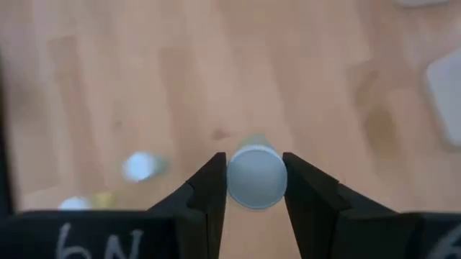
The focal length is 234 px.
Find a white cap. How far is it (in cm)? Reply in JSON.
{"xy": [257, 177], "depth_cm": 9.4}
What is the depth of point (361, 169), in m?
0.297
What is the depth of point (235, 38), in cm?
31.6
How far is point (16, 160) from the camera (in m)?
0.268
